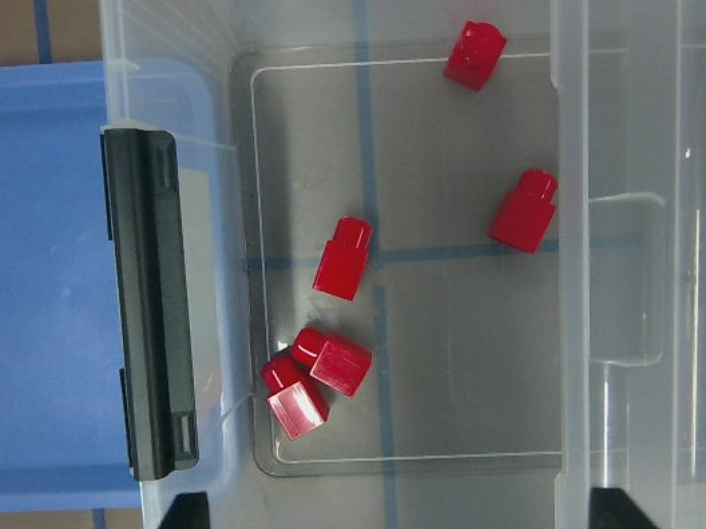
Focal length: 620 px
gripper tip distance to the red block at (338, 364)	28.4 cm
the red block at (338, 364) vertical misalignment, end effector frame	down: 3.5 cm
